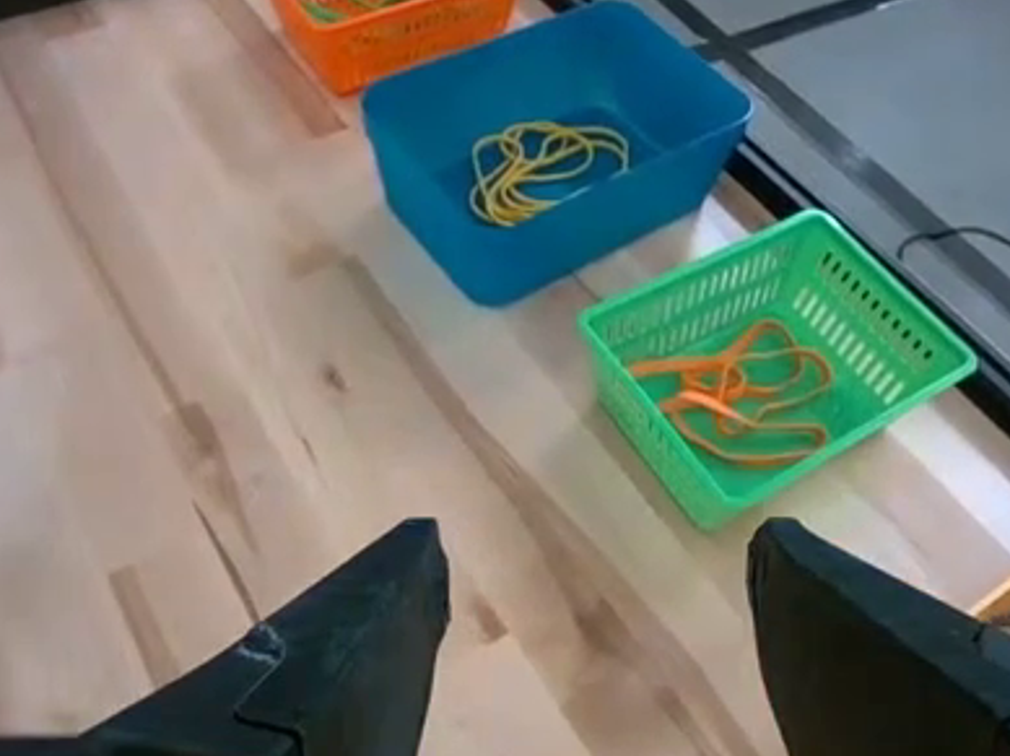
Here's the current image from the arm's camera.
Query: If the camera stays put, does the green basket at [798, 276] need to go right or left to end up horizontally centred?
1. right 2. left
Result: 2
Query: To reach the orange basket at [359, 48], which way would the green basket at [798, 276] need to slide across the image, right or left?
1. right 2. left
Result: 2
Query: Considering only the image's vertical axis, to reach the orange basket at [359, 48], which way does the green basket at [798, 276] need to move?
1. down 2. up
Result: 2
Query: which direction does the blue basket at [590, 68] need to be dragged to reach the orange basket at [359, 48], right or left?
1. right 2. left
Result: 2
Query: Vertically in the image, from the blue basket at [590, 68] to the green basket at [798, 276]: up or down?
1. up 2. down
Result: 2
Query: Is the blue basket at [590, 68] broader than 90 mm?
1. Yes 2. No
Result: 1
